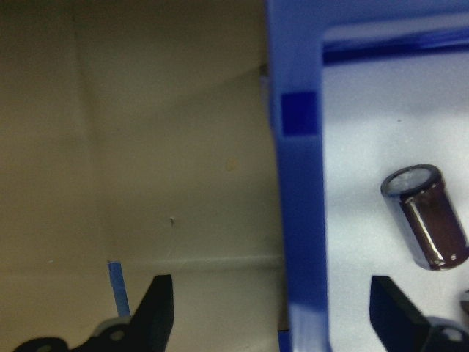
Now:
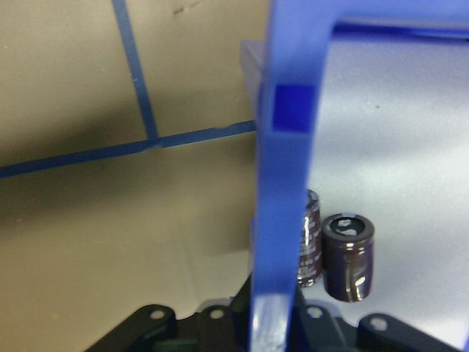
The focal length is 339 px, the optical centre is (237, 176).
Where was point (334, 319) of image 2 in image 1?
on the gripper
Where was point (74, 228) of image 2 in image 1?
out of view
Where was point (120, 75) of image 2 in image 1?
out of view
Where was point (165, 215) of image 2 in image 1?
out of view
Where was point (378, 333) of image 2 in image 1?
on the gripper
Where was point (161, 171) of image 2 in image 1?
out of view
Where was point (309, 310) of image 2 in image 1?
on the gripper
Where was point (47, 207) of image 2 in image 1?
out of view
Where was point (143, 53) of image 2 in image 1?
out of view
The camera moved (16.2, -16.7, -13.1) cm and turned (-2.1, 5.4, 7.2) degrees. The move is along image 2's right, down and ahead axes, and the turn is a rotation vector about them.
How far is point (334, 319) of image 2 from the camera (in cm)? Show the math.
In image 1: it moves with the camera, so can't triangulate
Depth ≈ 10.5 cm
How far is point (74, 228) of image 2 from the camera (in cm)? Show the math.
In image 1: out of view, so can't triangulate
Depth ≈ 32.5 cm
